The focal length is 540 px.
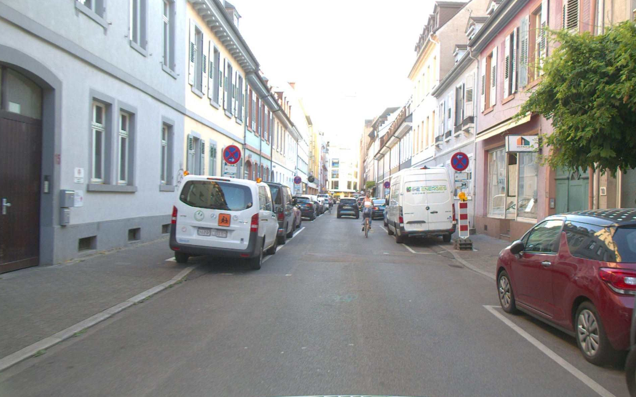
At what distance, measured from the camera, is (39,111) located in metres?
10.4

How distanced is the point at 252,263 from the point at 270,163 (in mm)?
29470

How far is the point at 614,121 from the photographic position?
28.0ft

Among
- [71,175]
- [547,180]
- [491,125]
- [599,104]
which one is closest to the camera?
[599,104]

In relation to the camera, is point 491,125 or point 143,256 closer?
point 143,256

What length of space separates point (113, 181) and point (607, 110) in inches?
413

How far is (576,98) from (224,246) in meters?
7.00

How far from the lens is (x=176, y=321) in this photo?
22.9 ft

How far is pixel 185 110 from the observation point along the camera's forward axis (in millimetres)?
18700

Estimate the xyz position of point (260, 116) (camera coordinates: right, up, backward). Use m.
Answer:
(-3.74, 5.10, -35.37)

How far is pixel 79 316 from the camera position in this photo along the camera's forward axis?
6939 mm

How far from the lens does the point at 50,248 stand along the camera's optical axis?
408 inches

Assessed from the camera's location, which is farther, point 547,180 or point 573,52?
point 547,180

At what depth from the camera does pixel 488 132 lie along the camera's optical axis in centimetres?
2128

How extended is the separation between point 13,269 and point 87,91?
13.1ft

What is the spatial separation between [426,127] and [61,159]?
1276 inches

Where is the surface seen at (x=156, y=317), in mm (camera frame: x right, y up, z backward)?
(-2125, -1495, -7155)

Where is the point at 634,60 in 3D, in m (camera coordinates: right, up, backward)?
(4.65, 1.93, -7.87)

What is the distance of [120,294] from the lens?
28.2 ft

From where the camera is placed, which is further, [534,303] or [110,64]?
[110,64]

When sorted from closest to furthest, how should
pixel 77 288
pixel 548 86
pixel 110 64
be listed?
pixel 77 288 < pixel 548 86 < pixel 110 64

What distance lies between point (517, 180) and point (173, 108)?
12.0 metres

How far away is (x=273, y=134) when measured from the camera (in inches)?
1700
